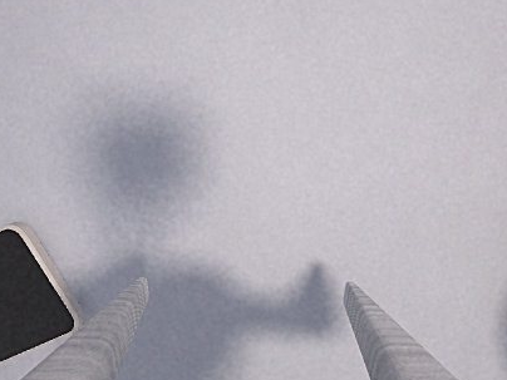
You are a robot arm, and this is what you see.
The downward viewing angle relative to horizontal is 75 degrees.
